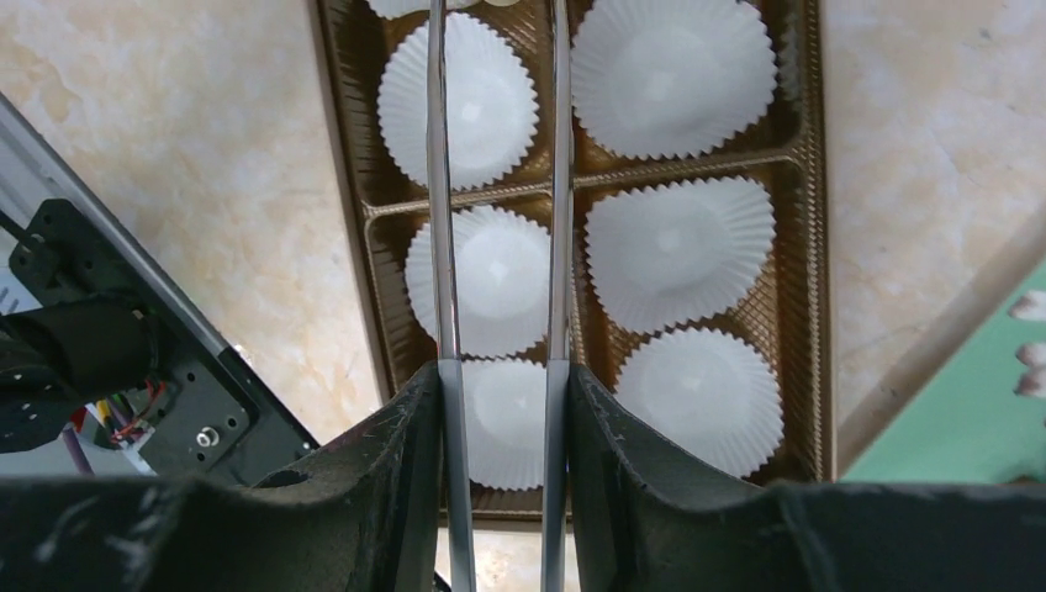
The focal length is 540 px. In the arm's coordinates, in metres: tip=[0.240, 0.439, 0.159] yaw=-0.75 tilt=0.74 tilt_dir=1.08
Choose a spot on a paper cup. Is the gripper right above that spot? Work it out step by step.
Paper cup: pixel (674, 68)
Spot straight below the gripper: (565, 309)
Gap right in the picture ≈ 0.044 m
Gap up in the picture ≈ 0.107 m
Picture right, in the arm's axes = (cos(yaw), sin(yaw)) = (cos(-0.75), sin(-0.75)) = (0.732, -0.682)
Picture up, in the arm's axes = (-sin(yaw), cos(yaw)) = (0.682, 0.732)
Move = gap right × picture right + gap up × picture up = 0.044 × (0.732, -0.682) + 0.107 × (0.682, 0.732) = (0.105, 0.048) m
Target = tip + move = (0.240, 0.439) + (0.105, 0.048) = (0.345, 0.487) m
Length of the move = √(0.105² + 0.048²) = 0.115 m
Lined up (within 0.02 m)? 0.115 ≥ 0.02, so no
